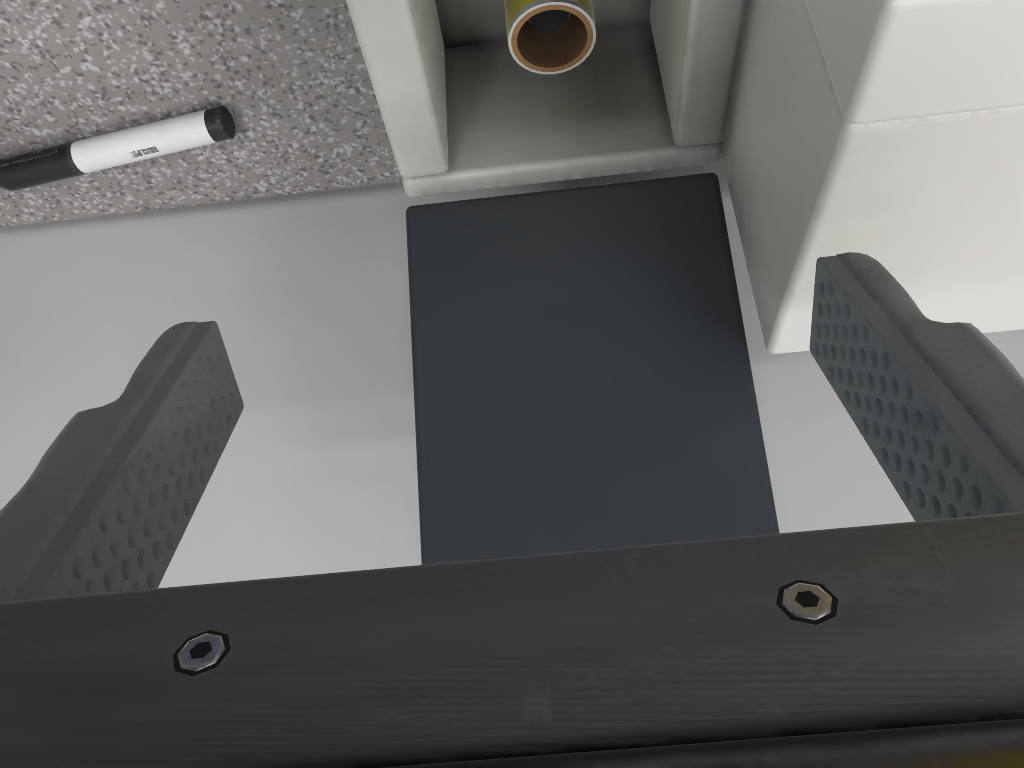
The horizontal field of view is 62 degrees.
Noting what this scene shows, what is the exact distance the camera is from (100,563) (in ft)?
0.368

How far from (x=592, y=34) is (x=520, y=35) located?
2.8cm

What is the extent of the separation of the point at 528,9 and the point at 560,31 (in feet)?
0.108

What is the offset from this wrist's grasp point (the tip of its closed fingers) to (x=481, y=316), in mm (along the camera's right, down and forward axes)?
(-13, -17, 167)

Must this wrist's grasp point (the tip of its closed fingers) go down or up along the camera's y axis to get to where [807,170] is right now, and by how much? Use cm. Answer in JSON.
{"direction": "up", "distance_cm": 5.0}

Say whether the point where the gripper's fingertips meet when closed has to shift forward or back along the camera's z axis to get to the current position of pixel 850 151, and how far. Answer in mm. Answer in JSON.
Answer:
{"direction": "forward", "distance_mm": 50}

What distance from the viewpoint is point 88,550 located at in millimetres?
111

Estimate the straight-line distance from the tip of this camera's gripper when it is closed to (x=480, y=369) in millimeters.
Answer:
161

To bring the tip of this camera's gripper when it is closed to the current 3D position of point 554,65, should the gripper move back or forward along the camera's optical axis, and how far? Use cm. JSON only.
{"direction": "forward", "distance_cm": 15.0}

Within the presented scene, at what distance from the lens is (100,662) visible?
0.073m

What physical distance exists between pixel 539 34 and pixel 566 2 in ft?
0.107

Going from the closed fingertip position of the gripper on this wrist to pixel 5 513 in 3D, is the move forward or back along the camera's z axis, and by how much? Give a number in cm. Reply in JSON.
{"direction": "back", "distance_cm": 4.9}

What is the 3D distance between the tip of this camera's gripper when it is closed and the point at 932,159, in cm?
12.9

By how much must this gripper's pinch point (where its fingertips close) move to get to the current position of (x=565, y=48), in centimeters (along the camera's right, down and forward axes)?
(1.9, -11.4, 15.2)

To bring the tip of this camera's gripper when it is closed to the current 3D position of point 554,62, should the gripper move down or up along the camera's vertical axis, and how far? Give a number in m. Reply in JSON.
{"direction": "up", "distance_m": 0.108}

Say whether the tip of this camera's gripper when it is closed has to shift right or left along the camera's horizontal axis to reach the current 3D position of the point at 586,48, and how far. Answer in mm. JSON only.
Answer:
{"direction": "right", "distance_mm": 26}

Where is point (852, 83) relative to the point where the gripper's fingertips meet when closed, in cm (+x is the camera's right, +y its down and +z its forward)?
(7.8, -6.0, 3.5)

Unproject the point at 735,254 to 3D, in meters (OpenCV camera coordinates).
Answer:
(0.122, -0.070, 0.466)

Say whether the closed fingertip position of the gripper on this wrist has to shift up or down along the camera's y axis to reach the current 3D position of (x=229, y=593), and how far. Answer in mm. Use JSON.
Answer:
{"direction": "down", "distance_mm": 28}

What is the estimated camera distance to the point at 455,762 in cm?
6.3
